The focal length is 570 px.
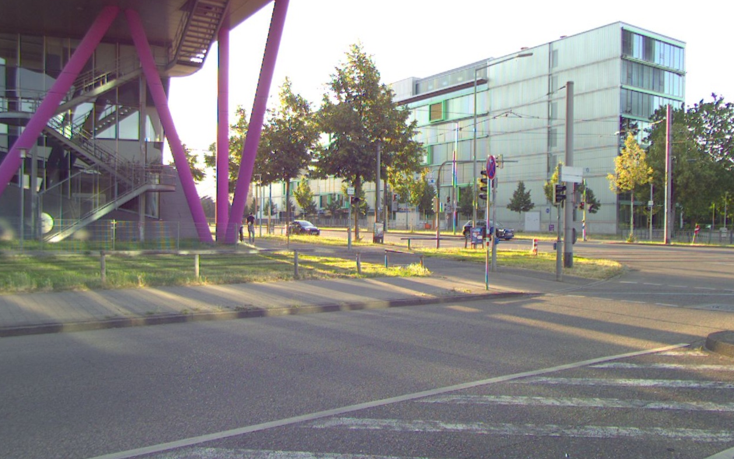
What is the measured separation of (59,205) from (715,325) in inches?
1310

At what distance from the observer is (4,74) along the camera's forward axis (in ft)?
103

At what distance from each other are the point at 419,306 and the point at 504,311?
1565 mm

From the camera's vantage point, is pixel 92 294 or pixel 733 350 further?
pixel 92 294

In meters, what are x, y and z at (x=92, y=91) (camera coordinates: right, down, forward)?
(-14.87, -7.16, 30.05)

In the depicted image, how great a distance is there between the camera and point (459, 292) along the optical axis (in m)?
13.3

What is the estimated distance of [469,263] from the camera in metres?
20.9

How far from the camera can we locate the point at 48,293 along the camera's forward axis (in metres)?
10.3

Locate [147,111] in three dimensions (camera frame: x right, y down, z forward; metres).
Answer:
(-13.70, -7.08, 34.83)

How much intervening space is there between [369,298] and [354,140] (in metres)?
26.2

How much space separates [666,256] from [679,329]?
58.0 ft

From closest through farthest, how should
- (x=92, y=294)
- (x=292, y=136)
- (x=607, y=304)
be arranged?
(x=92, y=294), (x=607, y=304), (x=292, y=136)

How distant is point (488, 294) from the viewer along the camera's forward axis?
13557 mm

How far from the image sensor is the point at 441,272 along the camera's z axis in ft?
59.5

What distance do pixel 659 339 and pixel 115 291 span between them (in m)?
9.26

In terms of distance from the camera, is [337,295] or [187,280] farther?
[187,280]

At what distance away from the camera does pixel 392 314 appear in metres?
10.1

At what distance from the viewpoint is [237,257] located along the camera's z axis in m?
20.8

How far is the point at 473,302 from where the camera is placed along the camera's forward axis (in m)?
11.7

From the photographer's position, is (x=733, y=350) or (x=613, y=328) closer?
(x=733, y=350)

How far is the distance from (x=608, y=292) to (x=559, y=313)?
173 inches

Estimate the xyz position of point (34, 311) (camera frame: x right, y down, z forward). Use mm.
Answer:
(-5217, 1244, 8655)

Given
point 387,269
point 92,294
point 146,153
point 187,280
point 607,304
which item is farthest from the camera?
point 146,153
